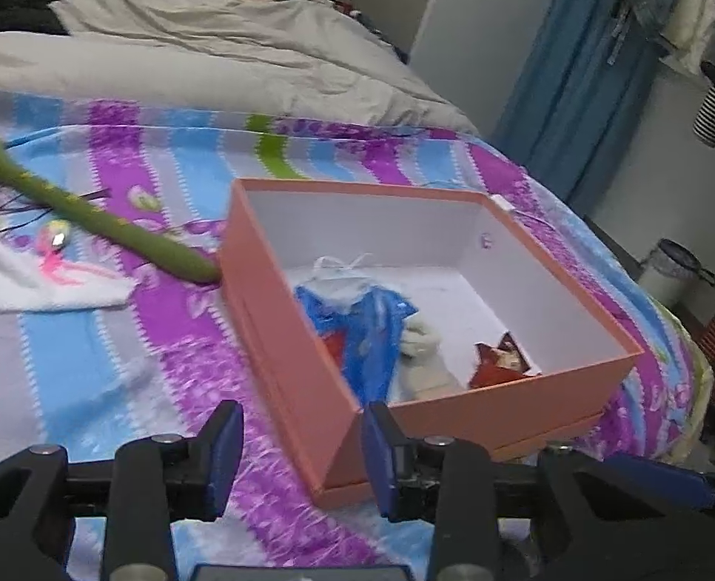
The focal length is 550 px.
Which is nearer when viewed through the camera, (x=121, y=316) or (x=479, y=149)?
(x=121, y=316)

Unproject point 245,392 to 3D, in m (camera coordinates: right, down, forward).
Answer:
(-0.094, 0.086, 0.456)

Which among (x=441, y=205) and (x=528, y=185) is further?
(x=528, y=185)

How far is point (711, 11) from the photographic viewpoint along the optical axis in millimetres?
1326

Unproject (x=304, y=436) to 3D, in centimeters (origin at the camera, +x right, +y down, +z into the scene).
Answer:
(-3.8, 10.9, 40.4)

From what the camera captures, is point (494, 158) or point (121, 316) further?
point (494, 158)

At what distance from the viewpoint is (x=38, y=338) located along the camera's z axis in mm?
441

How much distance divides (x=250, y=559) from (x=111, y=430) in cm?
15.2

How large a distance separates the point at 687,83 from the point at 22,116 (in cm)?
245.0

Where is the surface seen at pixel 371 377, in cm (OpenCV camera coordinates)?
(1.2, 6.8, 43.7)

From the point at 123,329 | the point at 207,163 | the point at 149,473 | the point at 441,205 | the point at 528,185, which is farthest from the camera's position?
the point at 528,185

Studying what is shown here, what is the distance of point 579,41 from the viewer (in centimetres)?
227.0

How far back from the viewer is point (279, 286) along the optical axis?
1.427ft

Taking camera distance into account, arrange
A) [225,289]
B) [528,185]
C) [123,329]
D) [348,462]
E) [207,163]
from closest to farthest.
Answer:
[348,462], [123,329], [225,289], [207,163], [528,185]

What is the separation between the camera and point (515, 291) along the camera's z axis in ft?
2.175

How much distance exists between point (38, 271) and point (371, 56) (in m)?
1.039

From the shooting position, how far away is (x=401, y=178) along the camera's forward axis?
936 millimetres

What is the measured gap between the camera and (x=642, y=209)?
232.3 centimetres

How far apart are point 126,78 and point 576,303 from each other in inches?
27.49

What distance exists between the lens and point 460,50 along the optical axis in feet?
7.220

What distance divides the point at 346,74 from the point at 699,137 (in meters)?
1.272

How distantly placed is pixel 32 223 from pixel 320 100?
24.26 inches

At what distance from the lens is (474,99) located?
2459 millimetres
